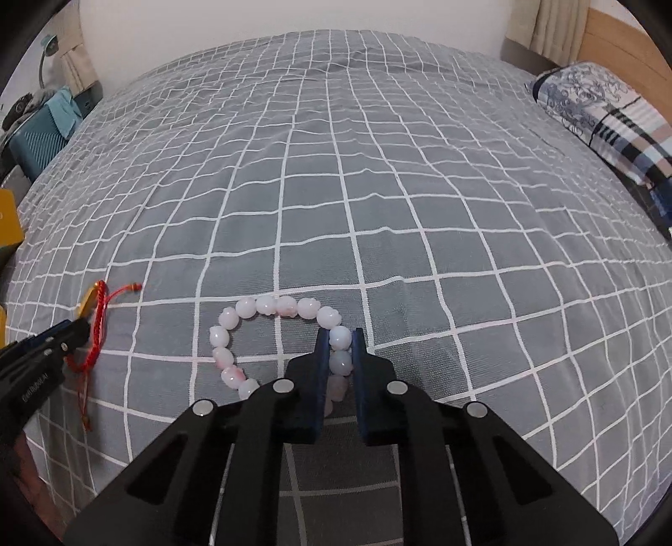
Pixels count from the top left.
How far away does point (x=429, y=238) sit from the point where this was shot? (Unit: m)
0.169 m
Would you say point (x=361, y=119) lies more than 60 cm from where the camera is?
no
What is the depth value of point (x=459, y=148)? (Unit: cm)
26.5 cm
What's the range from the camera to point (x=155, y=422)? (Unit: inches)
3.8 in
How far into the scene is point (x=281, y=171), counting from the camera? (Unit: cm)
21.2 cm
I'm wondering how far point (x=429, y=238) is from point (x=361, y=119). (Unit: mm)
230 mm
